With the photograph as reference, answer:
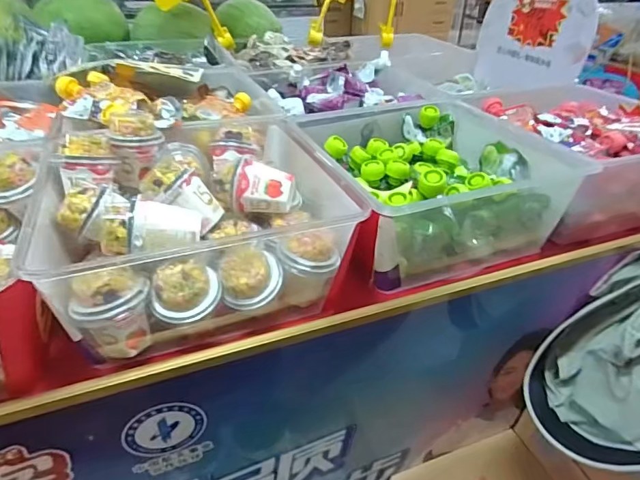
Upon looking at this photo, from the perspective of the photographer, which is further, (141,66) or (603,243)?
(141,66)

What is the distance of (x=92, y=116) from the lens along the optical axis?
1.938ft

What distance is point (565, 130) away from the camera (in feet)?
2.13

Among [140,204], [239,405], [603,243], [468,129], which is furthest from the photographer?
[239,405]

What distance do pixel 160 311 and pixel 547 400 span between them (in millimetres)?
563

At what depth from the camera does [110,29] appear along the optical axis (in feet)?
3.66

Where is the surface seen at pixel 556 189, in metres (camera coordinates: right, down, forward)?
(0.292, -0.063, 0.525)

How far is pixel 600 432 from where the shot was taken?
58.4 cm

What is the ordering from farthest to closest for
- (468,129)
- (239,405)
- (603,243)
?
(239,405) → (468,129) → (603,243)

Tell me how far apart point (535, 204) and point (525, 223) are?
28 millimetres

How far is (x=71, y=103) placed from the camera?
23.31 inches

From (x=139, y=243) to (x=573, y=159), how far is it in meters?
0.49

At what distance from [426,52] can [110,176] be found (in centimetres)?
103.0

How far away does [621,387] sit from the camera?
0.57 m

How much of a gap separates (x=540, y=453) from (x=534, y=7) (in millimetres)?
884

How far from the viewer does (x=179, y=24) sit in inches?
42.13

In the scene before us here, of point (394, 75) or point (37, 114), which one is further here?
point (394, 75)

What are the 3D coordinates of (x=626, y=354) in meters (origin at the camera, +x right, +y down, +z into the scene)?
(0.393, 0.147, 0.545)

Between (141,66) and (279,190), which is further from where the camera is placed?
(141,66)

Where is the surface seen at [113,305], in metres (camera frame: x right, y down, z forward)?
(-0.182, 0.058, 0.376)

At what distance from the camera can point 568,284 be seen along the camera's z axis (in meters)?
0.66

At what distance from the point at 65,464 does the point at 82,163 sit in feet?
1.01

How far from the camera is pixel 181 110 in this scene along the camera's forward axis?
2.342 feet
